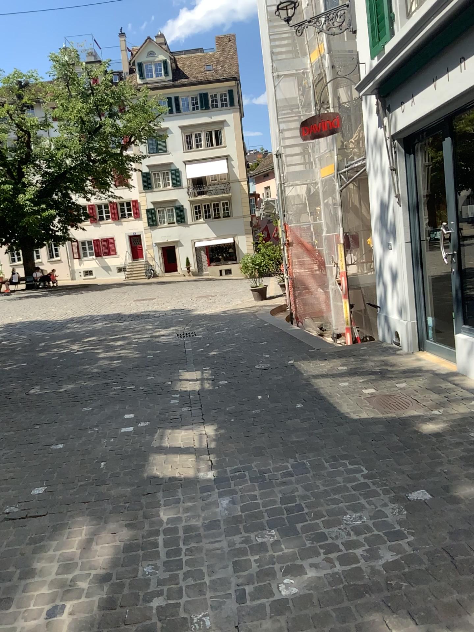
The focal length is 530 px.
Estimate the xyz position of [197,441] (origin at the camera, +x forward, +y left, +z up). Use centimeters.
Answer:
(411, 31, -99)

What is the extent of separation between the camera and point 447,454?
3277 millimetres

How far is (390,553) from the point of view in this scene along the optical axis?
7.73ft

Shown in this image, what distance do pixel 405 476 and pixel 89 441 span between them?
2.52 meters

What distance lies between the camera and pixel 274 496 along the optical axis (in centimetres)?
304

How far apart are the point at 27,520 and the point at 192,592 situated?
1.28m

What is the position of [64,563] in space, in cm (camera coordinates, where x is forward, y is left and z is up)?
(257, 84, -120)

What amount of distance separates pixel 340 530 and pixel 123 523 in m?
1.18

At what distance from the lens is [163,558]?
100.0 inches

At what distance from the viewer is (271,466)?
3469 millimetres

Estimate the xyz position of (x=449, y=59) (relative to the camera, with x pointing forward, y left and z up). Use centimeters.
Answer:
(449, -179, 216)

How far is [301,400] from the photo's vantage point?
4867 mm

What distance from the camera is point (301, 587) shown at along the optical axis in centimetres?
221

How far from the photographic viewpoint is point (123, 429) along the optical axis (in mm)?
4555

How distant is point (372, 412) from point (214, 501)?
1714 mm

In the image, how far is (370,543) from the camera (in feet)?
8.04
